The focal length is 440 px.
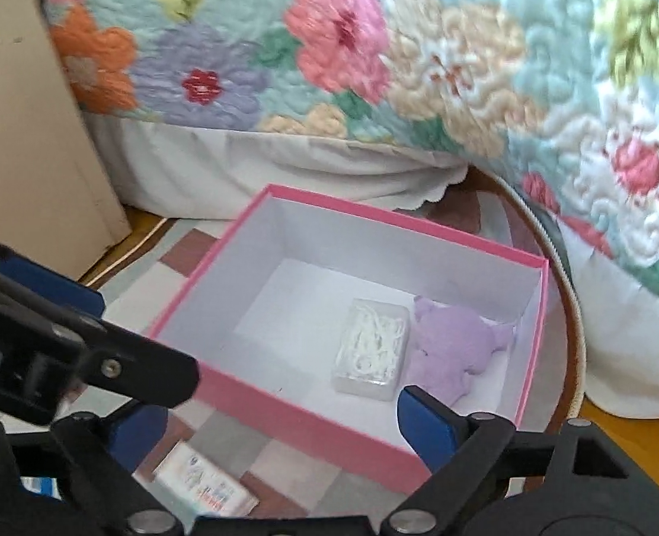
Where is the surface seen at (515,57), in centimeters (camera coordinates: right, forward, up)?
(12.9, 25.7, 14.2)

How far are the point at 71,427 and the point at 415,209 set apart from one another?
458 millimetres

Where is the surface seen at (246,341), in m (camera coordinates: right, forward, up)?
(-0.082, 0.431, -0.073)

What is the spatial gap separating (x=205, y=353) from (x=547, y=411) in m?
0.33

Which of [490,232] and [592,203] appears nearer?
[592,203]

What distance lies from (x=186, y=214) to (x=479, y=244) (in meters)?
0.37

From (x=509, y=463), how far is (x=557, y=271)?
0.31m

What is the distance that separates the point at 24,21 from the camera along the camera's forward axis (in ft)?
1.02

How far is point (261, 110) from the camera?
474 millimetres

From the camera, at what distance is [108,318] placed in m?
0.46

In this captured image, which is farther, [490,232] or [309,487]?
[490,232]

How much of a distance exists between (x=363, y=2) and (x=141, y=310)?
394 mm

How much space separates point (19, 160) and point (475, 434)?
1.578 feet

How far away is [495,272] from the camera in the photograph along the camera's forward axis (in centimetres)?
37.8

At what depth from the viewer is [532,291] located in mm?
369

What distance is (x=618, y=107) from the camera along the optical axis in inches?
8.99

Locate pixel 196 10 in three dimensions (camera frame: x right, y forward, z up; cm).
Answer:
(-13.2, 39.5, 27.4)

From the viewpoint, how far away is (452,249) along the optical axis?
384mm

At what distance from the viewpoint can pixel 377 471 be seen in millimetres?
306

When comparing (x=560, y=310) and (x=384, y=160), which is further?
(x=384, y=160)

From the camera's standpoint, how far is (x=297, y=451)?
358 millimetres

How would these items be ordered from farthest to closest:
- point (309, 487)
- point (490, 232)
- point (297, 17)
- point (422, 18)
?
1. point (490, 232)
2. point (297, 17)
3. point (309, 487)
4. point (422, 18)

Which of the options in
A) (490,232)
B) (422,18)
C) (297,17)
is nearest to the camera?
(422,18)
